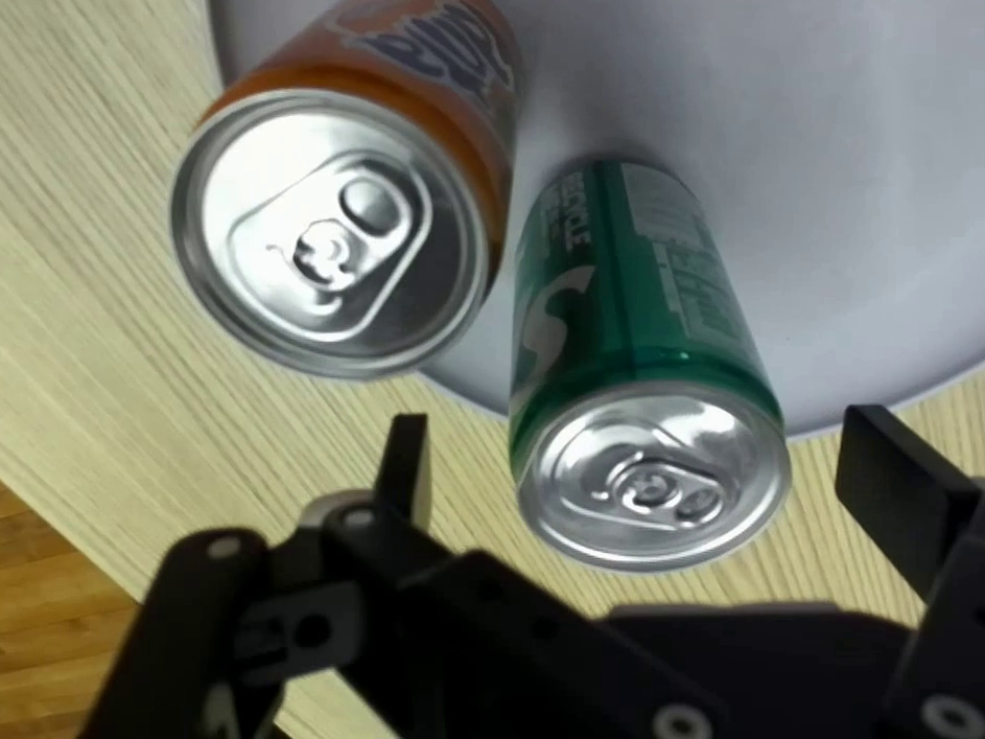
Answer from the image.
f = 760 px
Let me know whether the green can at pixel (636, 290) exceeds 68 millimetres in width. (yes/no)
No
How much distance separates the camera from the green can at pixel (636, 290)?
The green can at pixel (636, 290) sits about 159 millimetres away.
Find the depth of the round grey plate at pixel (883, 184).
I'd say 220 millimetres.
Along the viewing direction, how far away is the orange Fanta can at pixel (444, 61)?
Looks like 137 millimetres.
